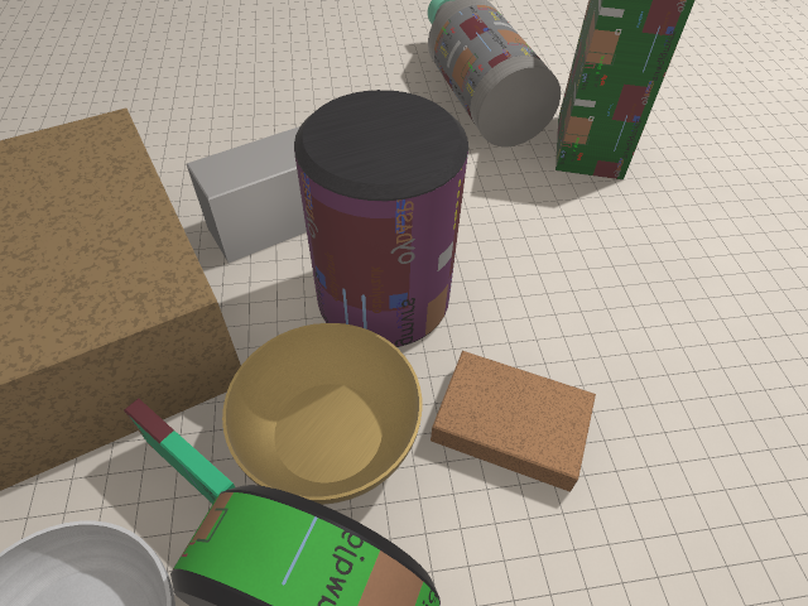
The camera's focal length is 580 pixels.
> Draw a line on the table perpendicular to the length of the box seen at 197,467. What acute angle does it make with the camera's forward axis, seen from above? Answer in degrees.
38
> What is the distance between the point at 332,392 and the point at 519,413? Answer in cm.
9.2
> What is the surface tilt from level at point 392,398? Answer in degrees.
47
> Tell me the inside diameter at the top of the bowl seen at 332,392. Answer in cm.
8.4
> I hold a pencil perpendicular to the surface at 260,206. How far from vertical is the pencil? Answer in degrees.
90
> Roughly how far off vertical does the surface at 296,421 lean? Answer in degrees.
90
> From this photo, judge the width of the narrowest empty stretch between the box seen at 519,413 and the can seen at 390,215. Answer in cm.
2.4
